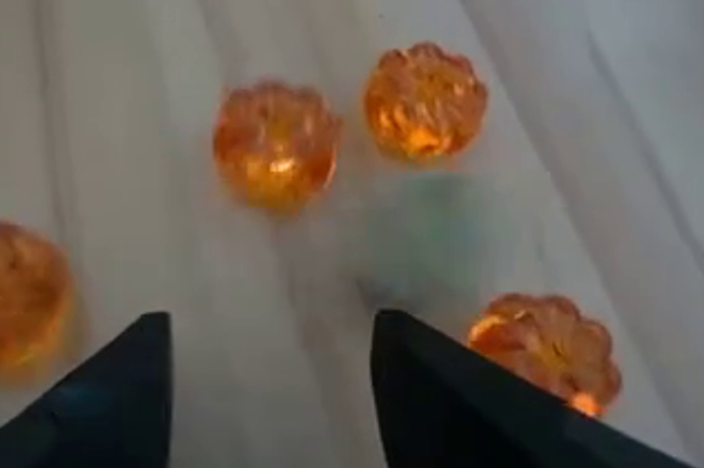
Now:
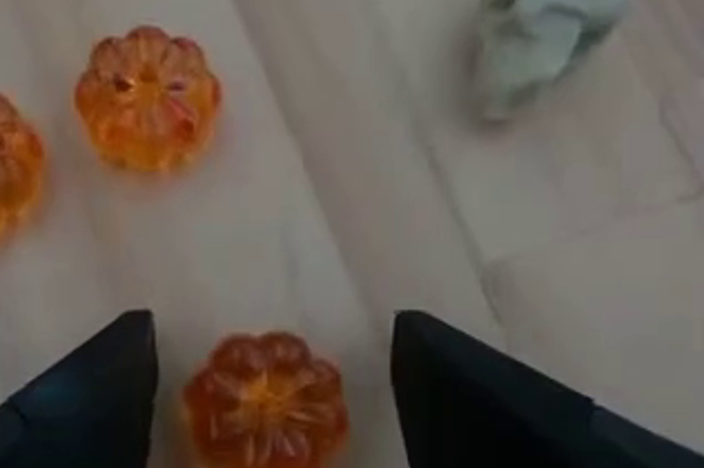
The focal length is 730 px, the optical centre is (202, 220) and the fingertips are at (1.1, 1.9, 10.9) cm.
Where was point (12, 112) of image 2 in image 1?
[319, 102]
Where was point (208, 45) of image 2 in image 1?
[474, 63]
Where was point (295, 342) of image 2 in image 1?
[572, 308]
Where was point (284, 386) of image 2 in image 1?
[563, 344]
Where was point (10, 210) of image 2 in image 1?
[314, 179]
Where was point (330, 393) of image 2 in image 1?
[603, 357]
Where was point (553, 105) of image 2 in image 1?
out of view
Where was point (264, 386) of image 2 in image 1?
[546, 341]
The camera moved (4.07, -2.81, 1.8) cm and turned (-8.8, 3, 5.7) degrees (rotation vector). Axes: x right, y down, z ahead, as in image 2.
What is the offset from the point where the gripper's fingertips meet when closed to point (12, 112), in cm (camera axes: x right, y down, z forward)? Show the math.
In image 1: (319, 102)
Lens distortion: small
With the camera's turn undone = (319, 102) rotated by (8.8, -3, -5.7) degrees = (265, -25)
Disparity in x = 265 - 12 = 253 px
Pixels from centre = 265 - 202 = 63 px
Depth = (focal length * move right - pixels from centre * move ahead) / disparity = (730 * 4.07 - 63 * 1.8) / 253 = (2971.1 - 113.4) / 253 = 2857.7 / 253 = 11.3 cm
Right of the camera = (x - centre x) * depth / focal length = (12 - 202) * 11.3 / 730 = -2.9 cm
Down from the camera = (y - centre y) * depth / focal length = (112 - 220) * 11.3 / 730 = -1.7 cm
Offset = (right, down, depth) - fingertips = (-2.9, -1.7, 11.3) - (1.1, 1.9, 10.9) = (-4.0, -3.6, 0.4) cm
Would closing now pinch that exact spot? no
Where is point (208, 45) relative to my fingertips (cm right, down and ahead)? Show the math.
In image 1: (474, 63)
Lens distortion: small
With the camera's turn undone = (474, 63) rotated by (8.8, -3, -5.7) degrees = (420, -81)
Disparity in x = 420 - 208 = 212 px
Pixels from centre = 420 - 202 = 218 px
Depth = (focal length * move right - pixels from centre * move ahead) / disparity = (730 * 4.07 - 218 * 1.8) / 212 = (2971.1 - 392.4) / 212 = 2578.7 / 212 = 12.2 cm
Right of the camera = (x - centre x) * depth / focal length = (208 - 202) * 12.2 / 730 = 0.1 cm
Down from the camera = (y - centre y) * depth / focal length = (45 - 220) * 12.2 / 730 = -2.9 cm
Offset = (right, down, depth) - fingertips = (0.1, -2.9, 12.2) - (1.1, 1.9, 10.9) = (-1.0, -4.8, 1.3) cm
Would closing now pinch that exact spot? no
